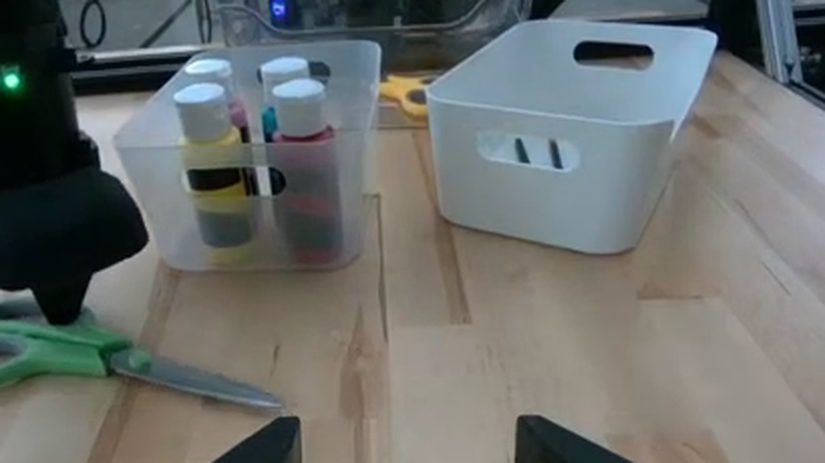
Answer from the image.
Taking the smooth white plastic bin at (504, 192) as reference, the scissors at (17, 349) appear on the left side in the photo.
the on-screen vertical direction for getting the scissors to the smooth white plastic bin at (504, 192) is up
